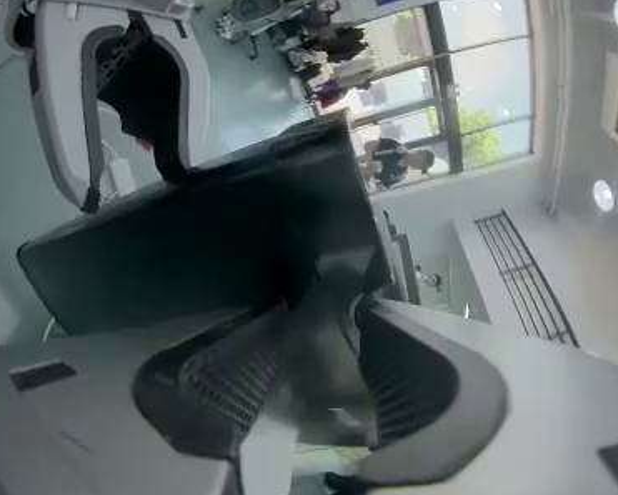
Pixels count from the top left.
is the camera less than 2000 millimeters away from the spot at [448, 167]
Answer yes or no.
No.

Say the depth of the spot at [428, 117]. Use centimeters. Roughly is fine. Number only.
407

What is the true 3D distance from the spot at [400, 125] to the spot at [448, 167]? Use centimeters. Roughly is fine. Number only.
145

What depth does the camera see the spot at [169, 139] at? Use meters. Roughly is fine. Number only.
0.14

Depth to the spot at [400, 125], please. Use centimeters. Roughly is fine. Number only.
430

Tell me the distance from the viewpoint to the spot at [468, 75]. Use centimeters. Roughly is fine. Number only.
328

